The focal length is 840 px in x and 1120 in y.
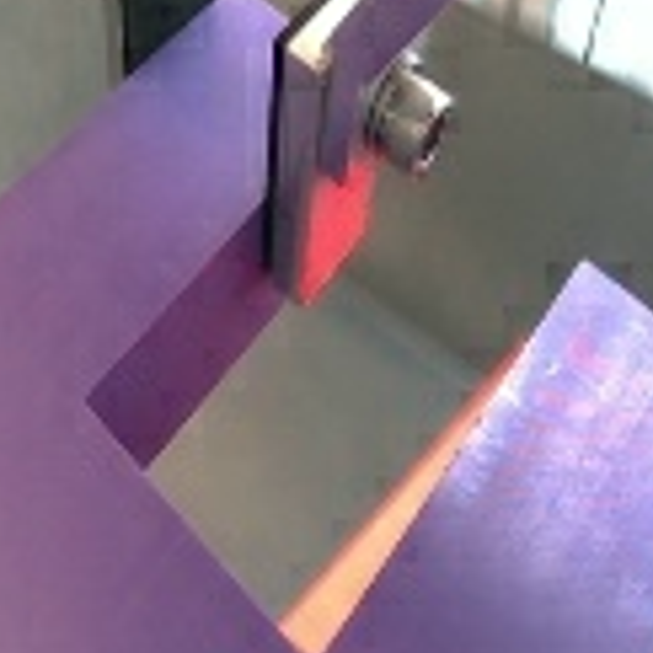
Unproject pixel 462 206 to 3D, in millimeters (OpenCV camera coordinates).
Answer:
(78, -53, 511)

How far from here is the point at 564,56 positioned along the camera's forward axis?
0.486 meters

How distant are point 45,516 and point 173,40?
0.220 ft

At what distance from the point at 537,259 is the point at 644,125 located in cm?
7.4

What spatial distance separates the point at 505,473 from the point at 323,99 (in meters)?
0.042

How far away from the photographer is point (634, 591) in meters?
0.105

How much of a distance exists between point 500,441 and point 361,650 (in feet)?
0.096

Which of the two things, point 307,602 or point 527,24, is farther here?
point 527,24

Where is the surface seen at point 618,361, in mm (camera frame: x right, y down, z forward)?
(39, 4, 120)

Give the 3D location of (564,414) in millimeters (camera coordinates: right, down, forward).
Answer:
(30, 9, 115)

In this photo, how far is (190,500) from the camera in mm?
348

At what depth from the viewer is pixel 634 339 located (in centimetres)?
12.2

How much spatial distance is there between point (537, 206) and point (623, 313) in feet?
1.253

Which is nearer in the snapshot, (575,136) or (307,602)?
(307,602)

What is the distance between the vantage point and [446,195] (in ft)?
1.688

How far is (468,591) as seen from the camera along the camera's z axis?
101 mm

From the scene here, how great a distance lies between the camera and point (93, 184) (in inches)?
4.78

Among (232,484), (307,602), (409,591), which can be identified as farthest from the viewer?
(232,484)

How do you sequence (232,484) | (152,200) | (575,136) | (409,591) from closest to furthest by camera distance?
(409,591), (152,200), (232,484), (575,136)

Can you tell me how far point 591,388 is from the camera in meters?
0.118

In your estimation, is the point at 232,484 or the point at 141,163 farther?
the point at 232,484

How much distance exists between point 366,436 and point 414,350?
94mm

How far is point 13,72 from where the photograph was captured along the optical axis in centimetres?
43.7
